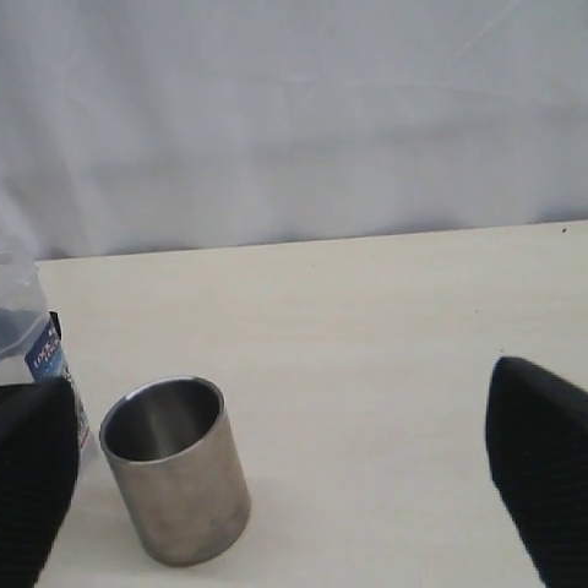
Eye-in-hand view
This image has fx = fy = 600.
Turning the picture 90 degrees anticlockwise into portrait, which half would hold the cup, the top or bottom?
Bottom.

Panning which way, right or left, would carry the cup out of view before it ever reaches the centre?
Right.

